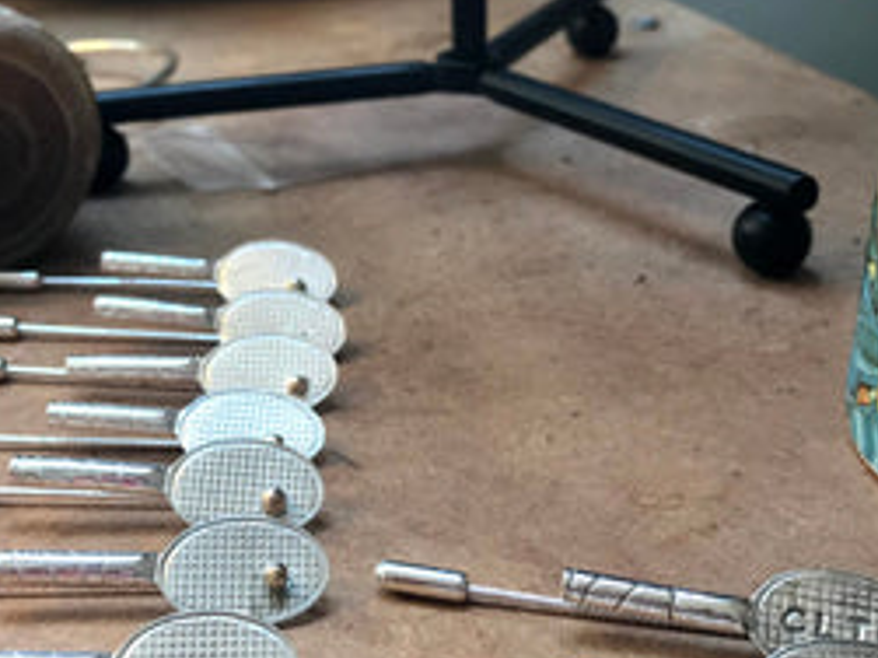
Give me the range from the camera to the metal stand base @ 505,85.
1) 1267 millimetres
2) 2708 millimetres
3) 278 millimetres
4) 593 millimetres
4
